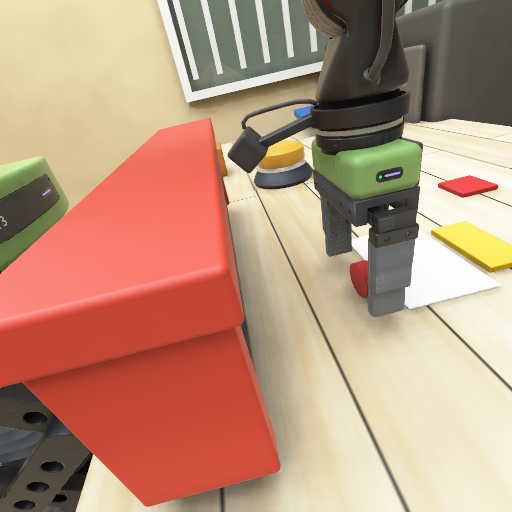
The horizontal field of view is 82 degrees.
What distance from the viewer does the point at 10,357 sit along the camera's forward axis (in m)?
0.089

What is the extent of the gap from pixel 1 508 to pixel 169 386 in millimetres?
457

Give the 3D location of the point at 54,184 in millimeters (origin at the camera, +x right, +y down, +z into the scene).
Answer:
(-298, -106, 434)

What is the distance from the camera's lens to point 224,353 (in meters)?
0.112

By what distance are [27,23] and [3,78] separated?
28.5 cm

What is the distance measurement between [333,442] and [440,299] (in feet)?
0.542

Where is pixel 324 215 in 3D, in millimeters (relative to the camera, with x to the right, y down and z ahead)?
(74, -44, 316)

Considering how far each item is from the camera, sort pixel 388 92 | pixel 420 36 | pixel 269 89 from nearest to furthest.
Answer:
pixel 388 92 < pixel 420 36 < pixel 269 89

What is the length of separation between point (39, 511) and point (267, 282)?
0.421 metres

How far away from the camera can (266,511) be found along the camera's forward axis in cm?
16.8

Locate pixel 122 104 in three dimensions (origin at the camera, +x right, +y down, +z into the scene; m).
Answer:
(-0.707, -0.803, 1.555)

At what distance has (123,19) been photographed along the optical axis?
4.551 ft

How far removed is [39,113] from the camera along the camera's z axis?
1522 mm

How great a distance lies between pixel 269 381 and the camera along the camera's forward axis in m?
0.238

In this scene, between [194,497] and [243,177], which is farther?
[243,177]

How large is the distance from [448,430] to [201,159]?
24.4 centimetres

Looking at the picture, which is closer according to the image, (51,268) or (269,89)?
(51,268)

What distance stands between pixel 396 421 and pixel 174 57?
1.716 m

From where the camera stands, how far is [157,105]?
5.185 ft

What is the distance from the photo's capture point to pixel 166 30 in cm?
137.9

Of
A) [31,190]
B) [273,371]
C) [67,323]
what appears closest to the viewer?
[67,323]

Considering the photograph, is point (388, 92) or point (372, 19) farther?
point (388, 92)

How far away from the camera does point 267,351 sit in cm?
26.4
